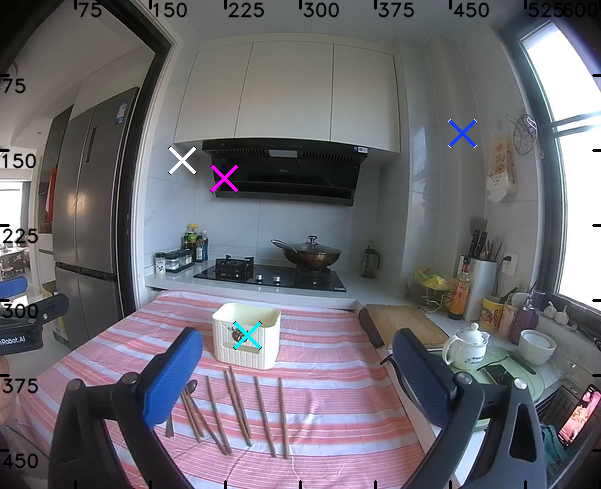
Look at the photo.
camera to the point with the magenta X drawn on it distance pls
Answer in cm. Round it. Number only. 133
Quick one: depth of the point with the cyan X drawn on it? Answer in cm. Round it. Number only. 52
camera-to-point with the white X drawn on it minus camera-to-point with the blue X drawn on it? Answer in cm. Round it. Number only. 47
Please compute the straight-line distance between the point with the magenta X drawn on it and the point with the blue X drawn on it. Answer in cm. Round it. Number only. 136
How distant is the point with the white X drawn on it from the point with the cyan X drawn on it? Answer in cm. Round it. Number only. 122
